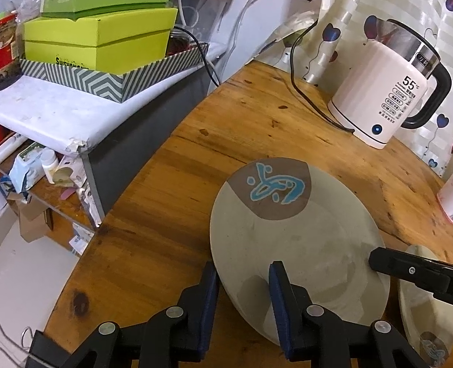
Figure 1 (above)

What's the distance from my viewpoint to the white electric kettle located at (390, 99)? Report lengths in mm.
Approx. 285 millimetres.

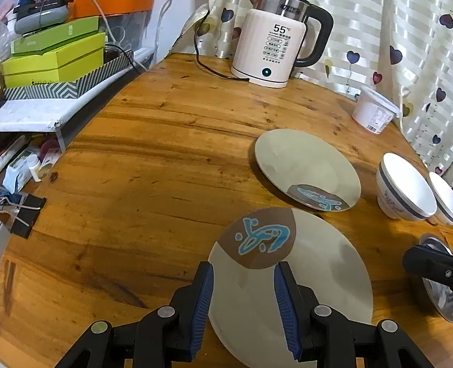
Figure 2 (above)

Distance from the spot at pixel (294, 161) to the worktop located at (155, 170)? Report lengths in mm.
Approx. 173 millimetres.

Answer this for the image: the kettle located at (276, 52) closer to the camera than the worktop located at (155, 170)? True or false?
False.

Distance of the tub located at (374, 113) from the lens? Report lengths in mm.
Approx. 429 millimetres.

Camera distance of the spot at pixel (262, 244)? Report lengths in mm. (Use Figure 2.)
Approx. 183 millimetres.

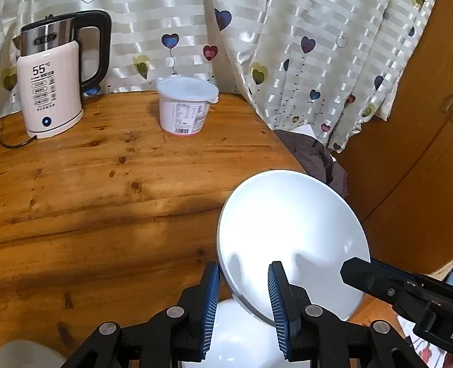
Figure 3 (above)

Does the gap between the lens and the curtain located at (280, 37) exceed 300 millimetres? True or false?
True.

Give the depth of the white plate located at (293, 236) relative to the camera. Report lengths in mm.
Approx. 163 millimetres.

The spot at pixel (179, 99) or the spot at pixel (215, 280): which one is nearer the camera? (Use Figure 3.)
The spot at pixel (215, 280).

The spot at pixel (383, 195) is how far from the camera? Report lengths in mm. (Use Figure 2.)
Approx. 245 millimetres.

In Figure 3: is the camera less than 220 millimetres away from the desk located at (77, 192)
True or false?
False.

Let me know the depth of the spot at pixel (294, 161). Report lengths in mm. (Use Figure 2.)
Approx. 284 millimetres.

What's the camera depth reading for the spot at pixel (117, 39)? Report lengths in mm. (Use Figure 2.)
Approx. 466 millimetres.

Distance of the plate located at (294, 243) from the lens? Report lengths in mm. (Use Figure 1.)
Approx. 152 millimetres.

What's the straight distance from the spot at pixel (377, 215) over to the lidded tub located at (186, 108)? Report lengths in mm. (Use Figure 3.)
Approx. 925 millimetres.

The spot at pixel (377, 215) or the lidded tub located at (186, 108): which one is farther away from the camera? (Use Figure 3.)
The spot at pixel (377, 215).

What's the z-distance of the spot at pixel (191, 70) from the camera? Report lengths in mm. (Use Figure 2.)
Approx. 479 millimetres.

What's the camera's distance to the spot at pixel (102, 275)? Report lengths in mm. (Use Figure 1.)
Approx. 117 millimetres.

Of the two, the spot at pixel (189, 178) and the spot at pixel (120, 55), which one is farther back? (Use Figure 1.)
The spot at pixel (120, 55).

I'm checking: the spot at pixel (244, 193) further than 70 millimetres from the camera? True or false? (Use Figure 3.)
True.

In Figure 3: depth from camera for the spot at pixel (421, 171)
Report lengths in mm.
Approx. 641 millimetres.

